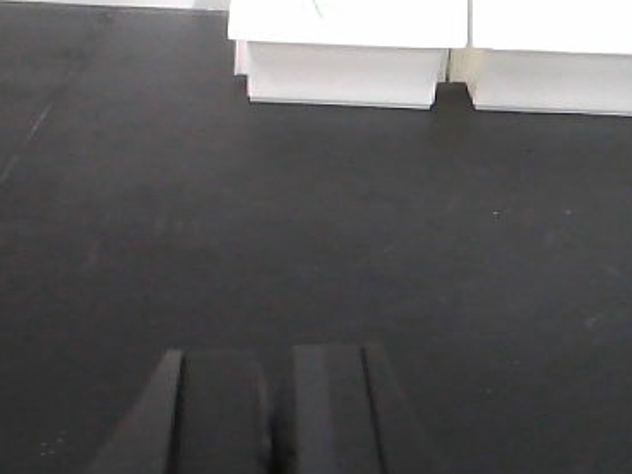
[request] Depth-wise, which is further back, the point at (208,148) or the point at (598,391)?
[reply] The point at (208,148).
[request] How far back from the lens is the point at (470,346) (cm)? No need to be exact.
[reply] 38 centimetres.
[request] checking depth order, the point at (327,457) or the point at (271,124) nearer the camera?
[reply] The point at (327,457).
[request] Depth comparison between the point at (249,199) and the point at (295,53): which is farther?
[reply] The point at (295,53).
[request] From the point at (271,124), how far is the point at (208,148) (cm)? No need to be exact.
[reply] 5 centimetres.
[request] Give me the direct distance from the point at (598,391) to the point at (295,53). Measure in cm. No need to be exact.
[reply] 31 centimetres.
[request] Find the real distance, not the image one, between the point at (327,457) and the point at (470,346). Measure in cm. No need to be exact.
[reply] 30 centimetres.
